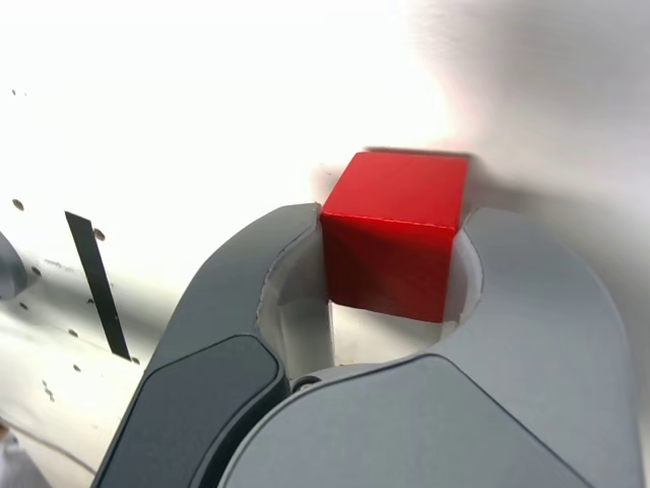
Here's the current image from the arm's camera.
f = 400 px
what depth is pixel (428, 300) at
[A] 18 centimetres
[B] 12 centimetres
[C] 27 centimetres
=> B
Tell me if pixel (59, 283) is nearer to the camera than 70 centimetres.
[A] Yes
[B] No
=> A
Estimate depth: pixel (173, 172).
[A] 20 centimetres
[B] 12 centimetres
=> A
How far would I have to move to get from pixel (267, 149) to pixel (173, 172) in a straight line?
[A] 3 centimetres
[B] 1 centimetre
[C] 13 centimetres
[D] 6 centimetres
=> D
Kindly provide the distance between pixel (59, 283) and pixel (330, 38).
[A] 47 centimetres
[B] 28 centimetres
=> B
